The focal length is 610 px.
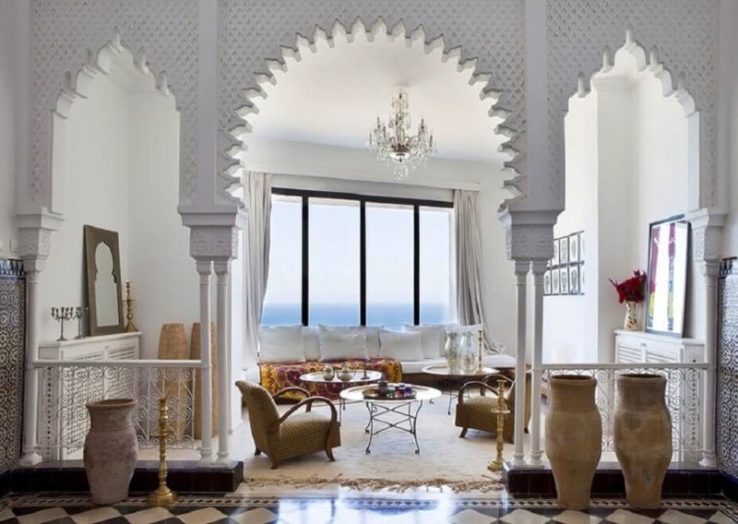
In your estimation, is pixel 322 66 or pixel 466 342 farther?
pixel 466 342

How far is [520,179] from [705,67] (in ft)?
5.20

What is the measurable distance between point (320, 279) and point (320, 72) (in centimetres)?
407

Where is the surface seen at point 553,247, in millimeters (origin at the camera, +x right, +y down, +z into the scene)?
(1343, -104, 4453)

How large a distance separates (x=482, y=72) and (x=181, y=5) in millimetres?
2295

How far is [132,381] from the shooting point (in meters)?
6.32

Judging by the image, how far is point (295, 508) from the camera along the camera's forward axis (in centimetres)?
422

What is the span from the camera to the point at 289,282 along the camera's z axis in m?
9.43

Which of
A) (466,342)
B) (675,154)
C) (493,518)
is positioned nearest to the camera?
(493,518)

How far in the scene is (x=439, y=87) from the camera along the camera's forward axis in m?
6.64

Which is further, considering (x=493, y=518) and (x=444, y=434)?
(x=444, y=434)

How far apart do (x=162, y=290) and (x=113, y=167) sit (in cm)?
137

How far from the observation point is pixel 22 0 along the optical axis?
4.58 m

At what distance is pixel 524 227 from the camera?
451 cm

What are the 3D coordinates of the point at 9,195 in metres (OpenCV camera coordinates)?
(-2.65, -0.49, 4.51)

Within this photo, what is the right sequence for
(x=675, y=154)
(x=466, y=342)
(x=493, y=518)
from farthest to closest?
(x=466, y=342)
(x=675, y=154)
(x=493, y=518)

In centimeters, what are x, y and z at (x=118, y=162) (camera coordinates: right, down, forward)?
(-263, -104, 640)

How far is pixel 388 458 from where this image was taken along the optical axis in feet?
18.3

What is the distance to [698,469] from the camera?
14.7ft

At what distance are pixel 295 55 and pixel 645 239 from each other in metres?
3.98

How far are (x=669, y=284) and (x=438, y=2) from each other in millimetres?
3280

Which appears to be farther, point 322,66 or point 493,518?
point 322,66

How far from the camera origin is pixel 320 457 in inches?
224
